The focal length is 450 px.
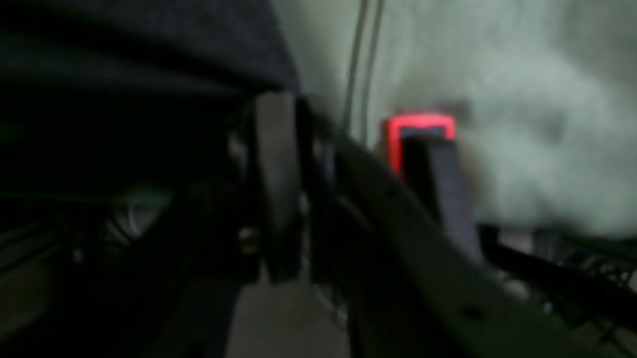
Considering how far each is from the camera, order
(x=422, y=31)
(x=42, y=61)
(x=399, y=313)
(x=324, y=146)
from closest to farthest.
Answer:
(x=399, y=313)
(x=324, y=146)
(x=42, y=61)
(x=422, y=31)

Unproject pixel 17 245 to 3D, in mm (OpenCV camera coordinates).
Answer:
(-396, 87, 567)

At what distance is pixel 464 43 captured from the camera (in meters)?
0.20

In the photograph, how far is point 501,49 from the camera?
0.20 m

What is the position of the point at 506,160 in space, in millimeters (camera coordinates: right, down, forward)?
(85, -9, 206)

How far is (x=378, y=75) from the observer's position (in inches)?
7.64

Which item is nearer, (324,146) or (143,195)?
(324,146)

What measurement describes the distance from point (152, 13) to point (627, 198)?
0.23 meters

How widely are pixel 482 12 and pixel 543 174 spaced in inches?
3.13

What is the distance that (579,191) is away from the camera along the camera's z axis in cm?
21.5

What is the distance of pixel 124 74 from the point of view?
0.17 meters

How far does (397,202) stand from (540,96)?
161 mm

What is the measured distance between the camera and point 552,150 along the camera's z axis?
0.21 m

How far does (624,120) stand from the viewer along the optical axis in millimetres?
216

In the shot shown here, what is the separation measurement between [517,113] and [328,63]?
0.09 m

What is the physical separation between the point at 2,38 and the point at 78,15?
0.03 m

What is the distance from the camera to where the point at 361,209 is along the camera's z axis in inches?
3.18

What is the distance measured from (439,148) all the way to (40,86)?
0.527 ft

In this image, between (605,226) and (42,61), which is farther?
(605,226)

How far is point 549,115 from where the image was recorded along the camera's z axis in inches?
8.23

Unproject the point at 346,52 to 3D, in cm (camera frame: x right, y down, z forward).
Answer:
(1.2, -5.5, 19.2)

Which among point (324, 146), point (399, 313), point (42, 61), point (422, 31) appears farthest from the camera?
point (422, 31)
